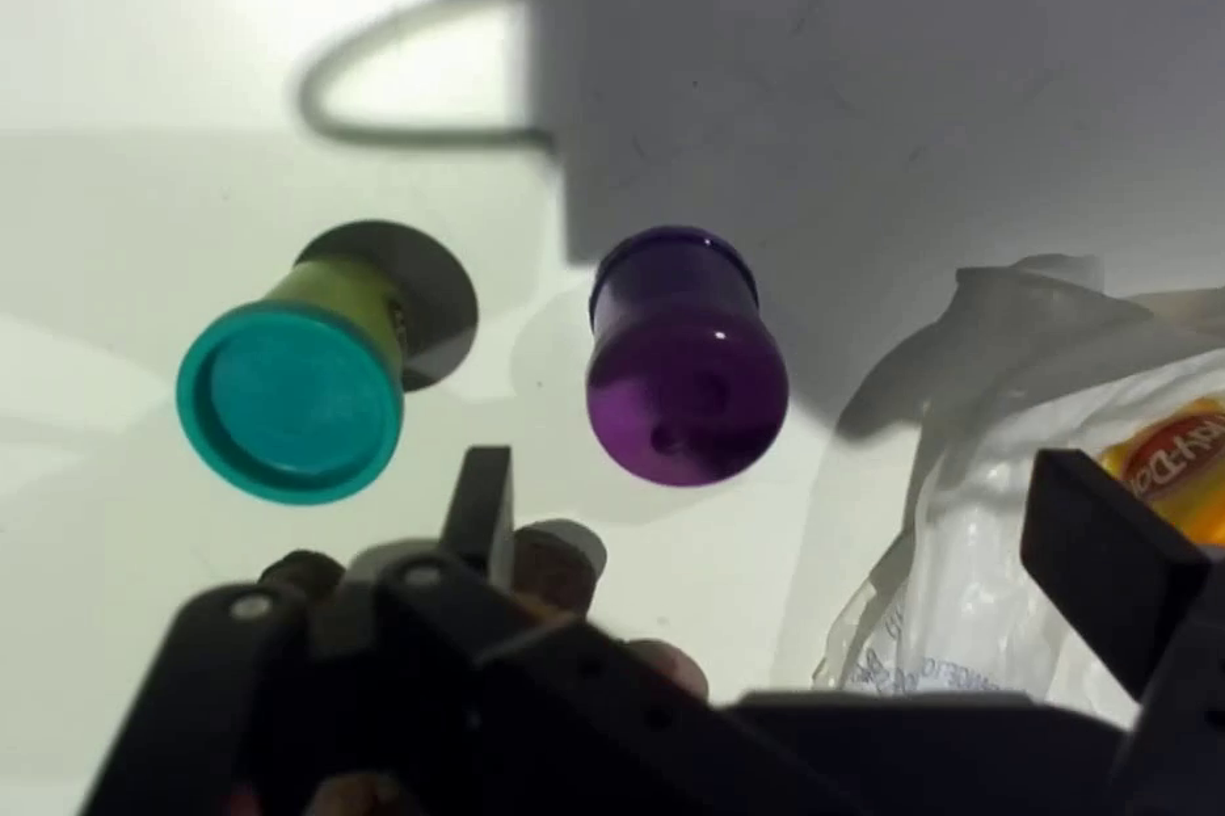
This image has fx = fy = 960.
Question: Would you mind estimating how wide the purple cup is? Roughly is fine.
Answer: 4 centimeters

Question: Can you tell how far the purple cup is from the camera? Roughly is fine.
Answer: 21 centimeters

